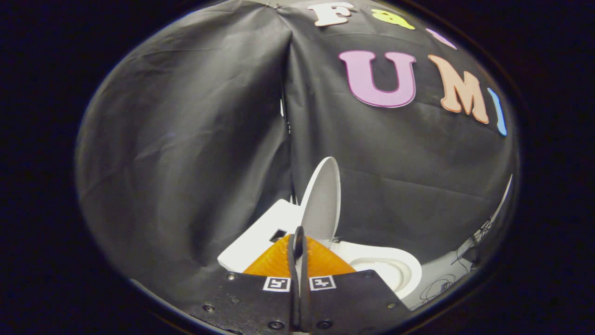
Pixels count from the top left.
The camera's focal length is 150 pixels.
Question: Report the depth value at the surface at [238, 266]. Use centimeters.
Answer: Close to 25.6 cm.

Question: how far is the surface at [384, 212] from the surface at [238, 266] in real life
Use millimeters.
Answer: ~622 mm

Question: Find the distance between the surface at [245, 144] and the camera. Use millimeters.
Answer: The camera is 455 mm from the surface at [245, 144].

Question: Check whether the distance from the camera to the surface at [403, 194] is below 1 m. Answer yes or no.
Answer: yes

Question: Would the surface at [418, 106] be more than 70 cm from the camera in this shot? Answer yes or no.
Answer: no

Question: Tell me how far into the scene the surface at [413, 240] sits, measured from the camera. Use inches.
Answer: 21.2 in or so.

